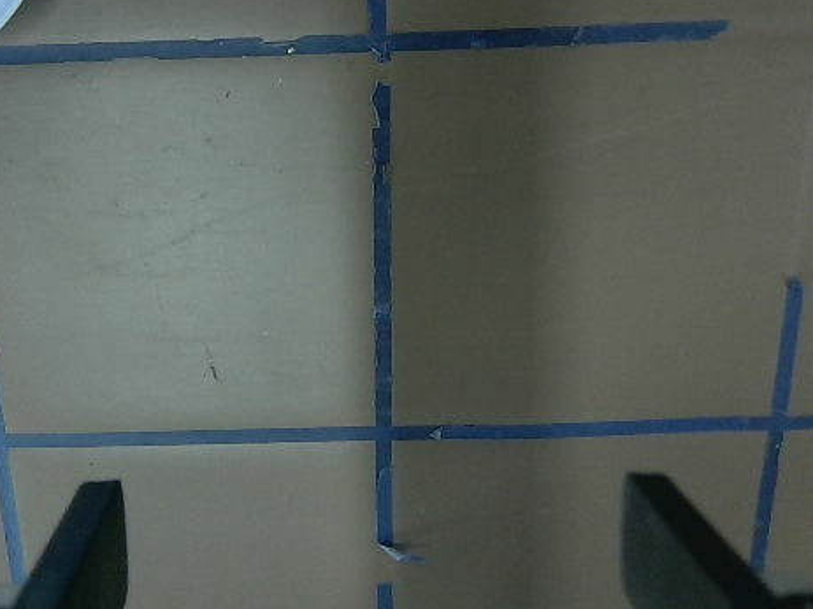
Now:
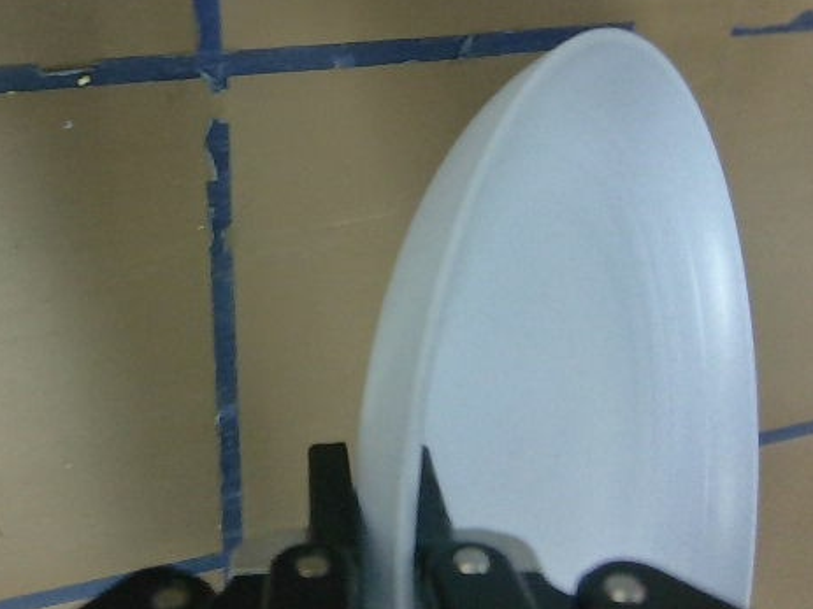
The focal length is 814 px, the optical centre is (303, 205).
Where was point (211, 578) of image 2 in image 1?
[366, 446]
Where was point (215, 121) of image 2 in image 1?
[380, 84]
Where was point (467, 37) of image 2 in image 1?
[579, 28]
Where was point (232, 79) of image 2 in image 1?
[393, 54]
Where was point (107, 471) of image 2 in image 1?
[290, 342]
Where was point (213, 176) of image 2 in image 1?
[377, 124]
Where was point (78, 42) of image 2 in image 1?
[289, 24]
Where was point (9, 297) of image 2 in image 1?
[232, 200]
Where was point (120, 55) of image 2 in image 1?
[316, 33]
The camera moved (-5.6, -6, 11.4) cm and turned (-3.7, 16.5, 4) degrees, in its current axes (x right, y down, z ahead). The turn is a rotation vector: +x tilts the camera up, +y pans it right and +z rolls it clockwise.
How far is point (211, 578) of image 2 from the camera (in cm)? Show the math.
Same point in image 1: (366, 446)
Lens distortion: small
Corrected for the turn = (366, 446) rotated by (3.7, -16.5, -4) degrees = (145, 396)
Disparity in y = 396 − 578 = -182 px
Pixels from centre = 396 − 205 = 191 px
Depth = (focal length × move down − pixels from centre × move ahead) ÷ disparity = (814 × (-6) − 191 × 11.4) ÷ (-182) = (-4884 − 2177.4) ÷ (-182) = -7061.4 ÷ (-182) = 38.8 cm
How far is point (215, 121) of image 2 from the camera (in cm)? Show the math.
Same point in image 1: (380, 84)
Lens distortion: small
Corrected for the turn = (380, 84) rotated by (3.7, -16.5, -4) degrees = (132, 30)
Disparity in y = 30 − 121 = -91 px
Pixels from centre = 30 − 205 = -175 px
Depth = (focal length × move down − pixels from centre × move ahead) ÷ disparity = (814 × (-6) − (-175) × 11.4) ÷ (-91) = (-4884 − (-1995)) ÷ (-91) = -2889 ÷ (-91) = 31.7 cm
